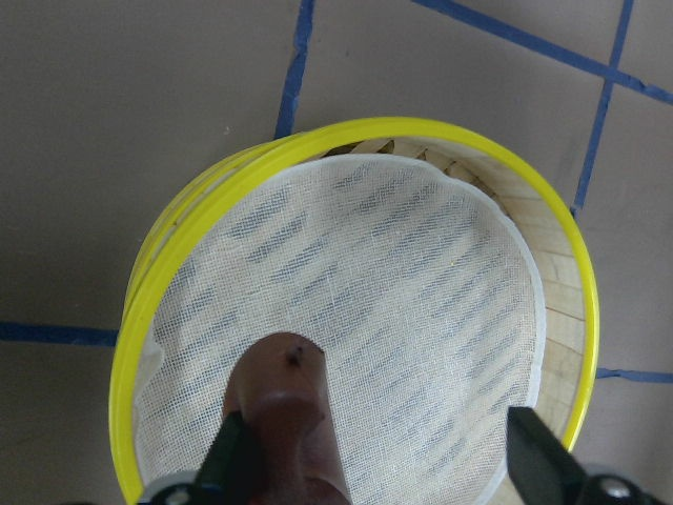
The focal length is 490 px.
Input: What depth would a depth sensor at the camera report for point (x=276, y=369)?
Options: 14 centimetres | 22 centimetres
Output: 14 centimetres
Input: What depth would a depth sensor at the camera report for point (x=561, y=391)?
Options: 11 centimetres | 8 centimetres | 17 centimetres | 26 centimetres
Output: 26 centimetres
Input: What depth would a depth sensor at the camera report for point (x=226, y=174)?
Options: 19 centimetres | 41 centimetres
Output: 19 centimetres
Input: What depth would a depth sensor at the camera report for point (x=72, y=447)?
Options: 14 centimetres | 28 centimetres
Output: 28 centimetres
